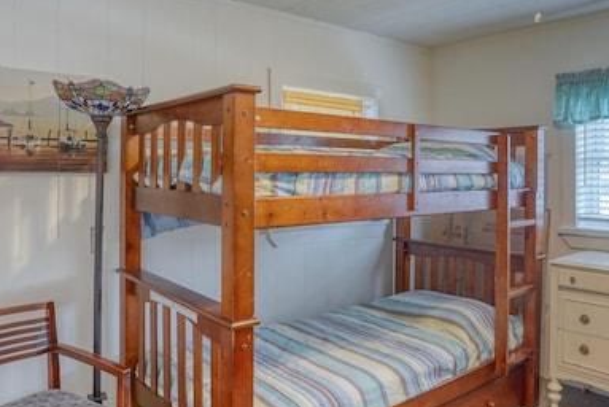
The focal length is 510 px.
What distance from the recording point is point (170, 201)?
6.88 ft

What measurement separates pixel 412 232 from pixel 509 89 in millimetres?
1299

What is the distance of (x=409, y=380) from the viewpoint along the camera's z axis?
2311 mm

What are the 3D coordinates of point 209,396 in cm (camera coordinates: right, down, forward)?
(-36, 74, 205)

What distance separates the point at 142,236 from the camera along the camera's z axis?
8.39 ft

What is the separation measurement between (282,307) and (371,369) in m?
1.13

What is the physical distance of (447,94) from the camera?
4040mm

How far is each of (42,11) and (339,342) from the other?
2157mm

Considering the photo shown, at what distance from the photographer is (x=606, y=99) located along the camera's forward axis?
3.02 m

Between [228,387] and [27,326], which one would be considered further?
[27,326]

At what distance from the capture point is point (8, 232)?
244cm

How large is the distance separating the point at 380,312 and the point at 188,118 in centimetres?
181

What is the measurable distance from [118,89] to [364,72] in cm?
204

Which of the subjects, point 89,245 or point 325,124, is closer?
point 325,124

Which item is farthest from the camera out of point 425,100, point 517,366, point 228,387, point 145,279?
point 425,100

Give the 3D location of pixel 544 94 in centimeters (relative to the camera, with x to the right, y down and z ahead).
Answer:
(164, -75, 339)

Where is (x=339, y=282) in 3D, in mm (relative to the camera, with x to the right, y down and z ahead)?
(249, 542, 3625)

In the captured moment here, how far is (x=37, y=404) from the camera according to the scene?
213cm

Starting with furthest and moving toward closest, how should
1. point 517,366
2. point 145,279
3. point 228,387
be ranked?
point 517,366 → point 145,279 → point 228,387

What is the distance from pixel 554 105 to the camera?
3307 millimetres

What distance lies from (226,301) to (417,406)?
1.12 meters

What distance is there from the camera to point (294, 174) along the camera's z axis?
6.14ft
